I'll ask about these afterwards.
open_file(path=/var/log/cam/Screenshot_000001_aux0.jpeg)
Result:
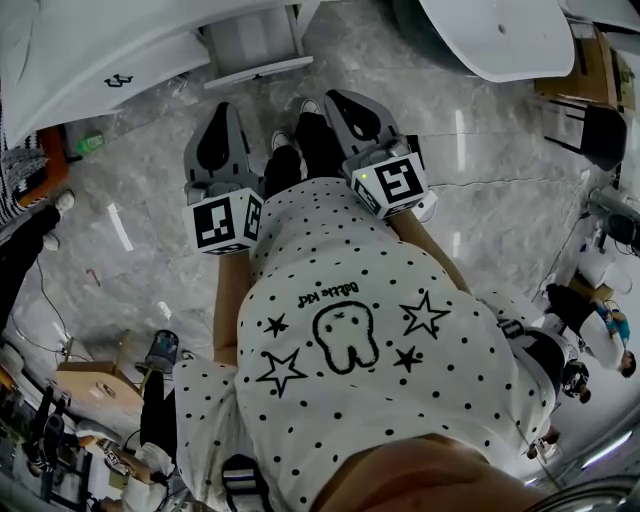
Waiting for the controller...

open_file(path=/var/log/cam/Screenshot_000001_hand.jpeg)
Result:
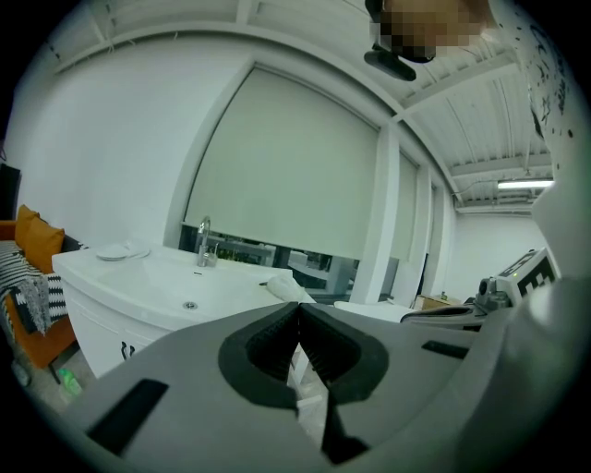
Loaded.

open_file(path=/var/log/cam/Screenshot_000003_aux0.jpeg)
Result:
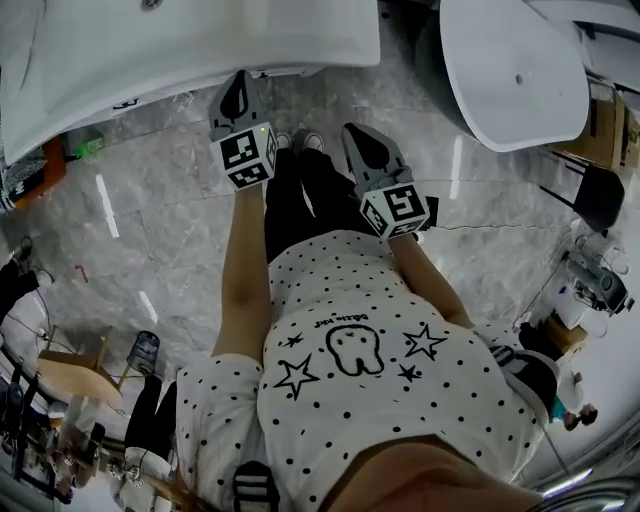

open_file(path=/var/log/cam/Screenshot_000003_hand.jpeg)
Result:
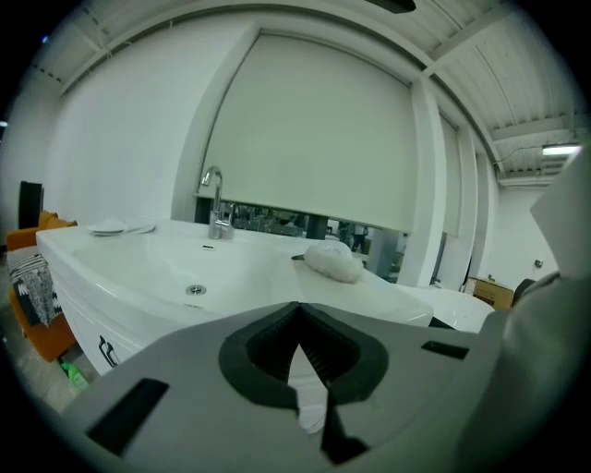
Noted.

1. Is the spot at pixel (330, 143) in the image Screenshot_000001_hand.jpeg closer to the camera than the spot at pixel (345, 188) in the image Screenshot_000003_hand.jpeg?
no
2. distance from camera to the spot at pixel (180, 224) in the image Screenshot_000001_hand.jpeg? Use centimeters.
about 77.9 centimeters
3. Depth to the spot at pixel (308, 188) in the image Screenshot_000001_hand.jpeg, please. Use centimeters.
about 107.5 centimeters
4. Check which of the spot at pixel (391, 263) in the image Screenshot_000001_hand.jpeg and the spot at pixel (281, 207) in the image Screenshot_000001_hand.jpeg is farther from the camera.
the spot at pixel (391, 263) in the image Screenshot_000001_hand.jpeg
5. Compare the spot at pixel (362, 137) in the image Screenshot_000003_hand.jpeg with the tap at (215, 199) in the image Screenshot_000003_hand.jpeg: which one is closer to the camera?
the tap at (215, 199) in the image Screenshot_000003_hand.jpeg
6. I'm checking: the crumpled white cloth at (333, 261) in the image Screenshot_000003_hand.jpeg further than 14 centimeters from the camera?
yes
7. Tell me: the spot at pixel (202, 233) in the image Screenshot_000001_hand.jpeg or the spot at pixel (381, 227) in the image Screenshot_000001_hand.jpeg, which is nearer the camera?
the spot at pixel (202, 233) in the image Screenshot_000001_hand.jpeg
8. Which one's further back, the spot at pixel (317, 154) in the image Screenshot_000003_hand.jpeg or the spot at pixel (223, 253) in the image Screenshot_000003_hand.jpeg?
the spot at pixel (317, 154) in the image Screenshot_000003_hand.jpeg
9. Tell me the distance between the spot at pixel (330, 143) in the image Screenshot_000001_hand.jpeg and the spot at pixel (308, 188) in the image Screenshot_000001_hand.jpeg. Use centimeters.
about 50.9 centimeters
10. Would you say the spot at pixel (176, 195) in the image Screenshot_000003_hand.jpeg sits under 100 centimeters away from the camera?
yes
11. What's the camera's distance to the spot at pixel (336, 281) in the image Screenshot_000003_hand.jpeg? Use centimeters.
about 33.3 centimeters
